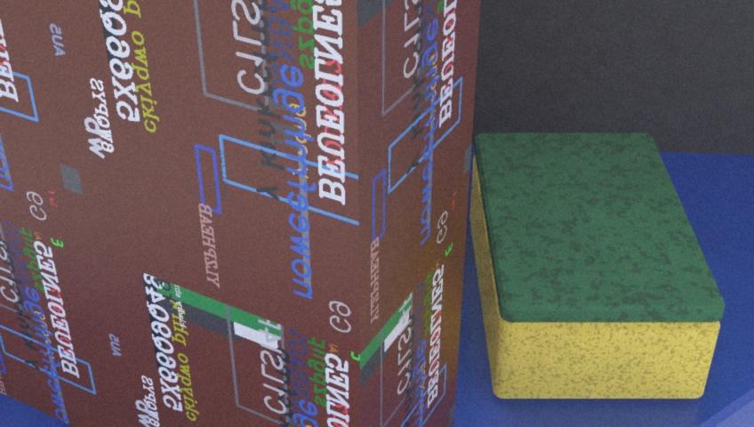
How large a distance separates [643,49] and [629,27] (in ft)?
0.035

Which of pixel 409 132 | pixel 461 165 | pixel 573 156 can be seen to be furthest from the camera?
pixel 573 156

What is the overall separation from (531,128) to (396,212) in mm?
210

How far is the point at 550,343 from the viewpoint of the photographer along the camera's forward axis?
0.283 metres

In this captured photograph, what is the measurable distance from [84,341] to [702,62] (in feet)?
0.815

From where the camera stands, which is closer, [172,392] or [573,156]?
[172,392]

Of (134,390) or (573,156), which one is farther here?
(573,156)

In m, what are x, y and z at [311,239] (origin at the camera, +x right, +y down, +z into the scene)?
(-0.013, 0.005, 0.202)

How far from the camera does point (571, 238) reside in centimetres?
30.2

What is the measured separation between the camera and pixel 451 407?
0.926 feet

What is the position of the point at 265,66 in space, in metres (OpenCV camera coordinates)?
(-0.020, -0.026, 0.185)

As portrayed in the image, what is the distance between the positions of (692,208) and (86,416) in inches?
8.80

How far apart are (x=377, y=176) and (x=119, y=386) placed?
108 mm

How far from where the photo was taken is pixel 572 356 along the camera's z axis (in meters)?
0.286

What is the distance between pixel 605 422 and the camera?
0.952 feet

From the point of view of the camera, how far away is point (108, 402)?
0.271 meters

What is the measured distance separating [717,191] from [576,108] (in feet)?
0.201

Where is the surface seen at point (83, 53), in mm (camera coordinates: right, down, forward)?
(-59, -32, 207)

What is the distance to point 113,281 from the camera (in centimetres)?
24.3

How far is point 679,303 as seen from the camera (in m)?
0.277

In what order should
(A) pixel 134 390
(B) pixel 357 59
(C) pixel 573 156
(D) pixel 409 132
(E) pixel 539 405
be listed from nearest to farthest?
(B) pixel 357 59 → (D) pixel 409 132 → (A) pixel 134 390 → (E) pixel 539 405 → (C) pixel 573 156

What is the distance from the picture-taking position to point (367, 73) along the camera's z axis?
0.180 meters

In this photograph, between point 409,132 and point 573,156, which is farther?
point 573,156
